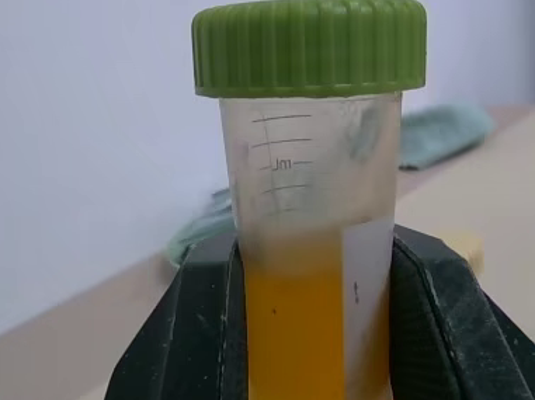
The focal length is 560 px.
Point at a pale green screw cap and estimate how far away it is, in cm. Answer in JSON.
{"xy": [311, 47], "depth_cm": 6.6}
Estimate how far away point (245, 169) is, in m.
0.079
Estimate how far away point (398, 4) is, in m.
0.068
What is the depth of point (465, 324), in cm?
6.6
